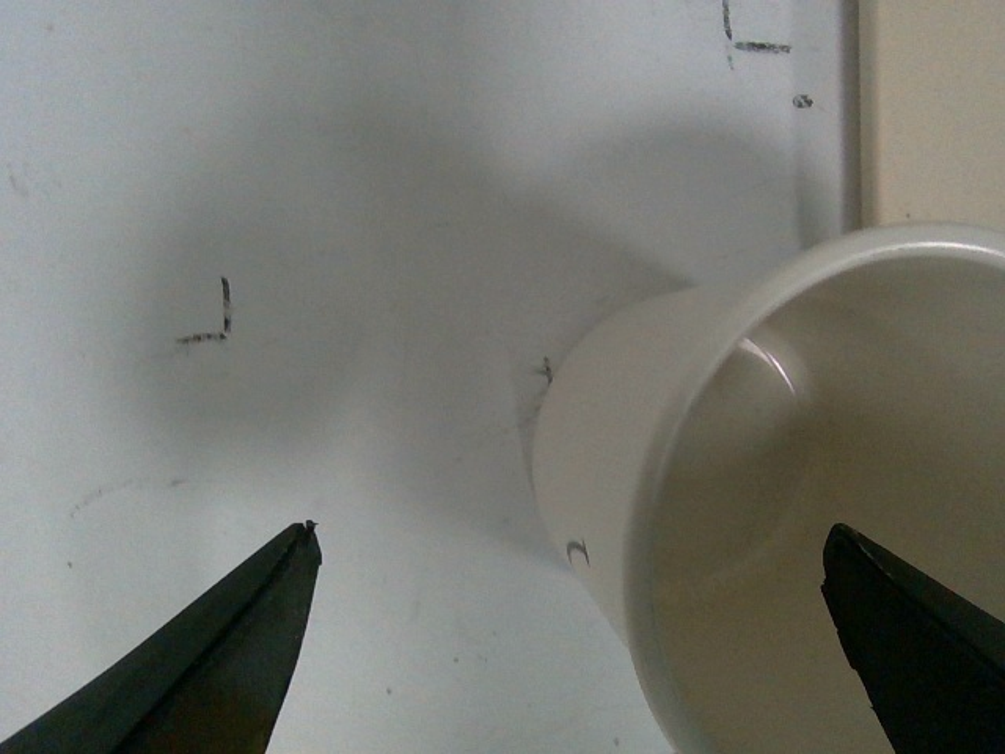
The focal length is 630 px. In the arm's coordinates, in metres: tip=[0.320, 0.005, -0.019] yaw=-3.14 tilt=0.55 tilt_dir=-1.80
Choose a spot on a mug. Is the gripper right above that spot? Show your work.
Mug: at (754, 503)
Spot straight below the gripper: (495, 466)
Error right in the picture ≈ 0.073 m
Error up in the picture ≈ -0.010 m
Picture right, in the arm's axes = (cos(yaw), sin(yaw)) = (cos(-3.14), sin(-3.14)) = (-1.000, -0.002)
Picture up, in the arm's axes = (-sin(yaw), cos(yaw)) = (0.002, -1.000)
Move = error right * picture right + error up * picture up = 0.073 * (-1.000, -0.002) + (-0.010) * (0.002, -1.000) = (-0.073, 0.010) m
New position = tip + move = (0.320, 0.005) + (-0.073, 0.010) = (0.247, 0.015) m
Length of the move = sqrt((-0.073)^2 + 0.010^2) = 0.074 m
Lined up (within 0.02 m)? 0.074 >= 0.02, so no
